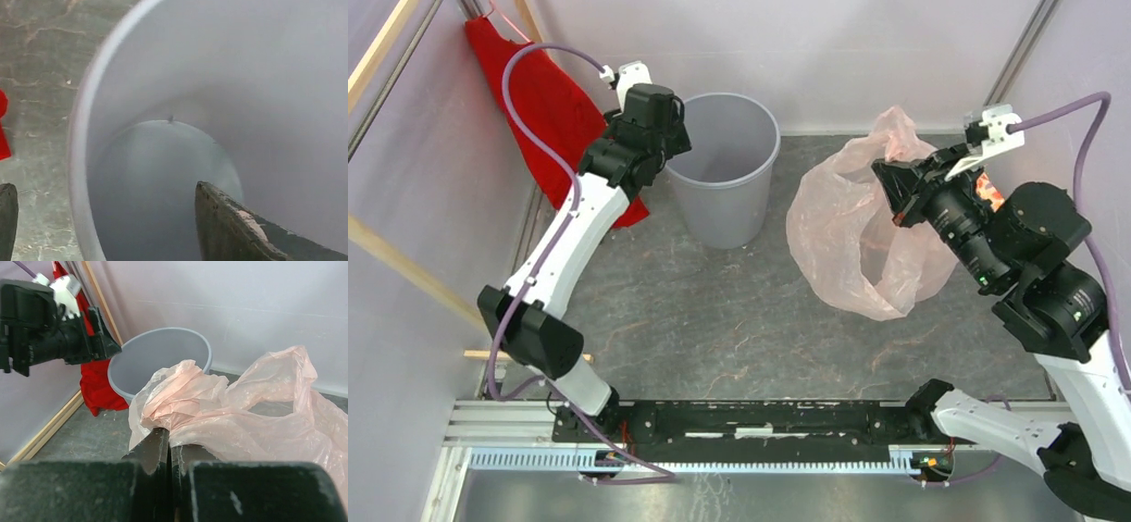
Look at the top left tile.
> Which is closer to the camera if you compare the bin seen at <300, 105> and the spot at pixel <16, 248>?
the bin seen at <300, 105>
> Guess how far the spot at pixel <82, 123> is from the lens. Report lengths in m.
0.179 m
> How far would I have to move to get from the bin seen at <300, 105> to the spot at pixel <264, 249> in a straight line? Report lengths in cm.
26.5 cm
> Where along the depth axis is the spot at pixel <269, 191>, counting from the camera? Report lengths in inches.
15.7 in
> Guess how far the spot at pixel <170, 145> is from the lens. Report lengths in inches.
17.8 in
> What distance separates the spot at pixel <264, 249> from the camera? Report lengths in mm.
88 mm
